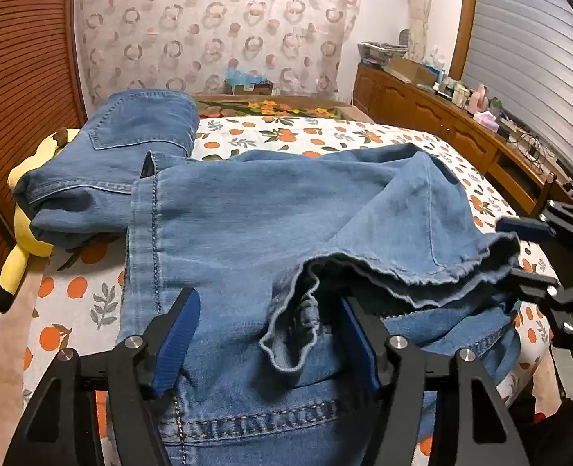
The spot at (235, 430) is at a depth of 7.6cm.
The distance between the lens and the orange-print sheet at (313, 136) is 35.9cm.
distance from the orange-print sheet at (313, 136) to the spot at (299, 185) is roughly 20.2cm
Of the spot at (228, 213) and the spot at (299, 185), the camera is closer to the spot at (228, 213).
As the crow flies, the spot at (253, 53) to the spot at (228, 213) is 200.0cm.
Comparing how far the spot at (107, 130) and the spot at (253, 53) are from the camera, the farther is the spot at (253, 53).
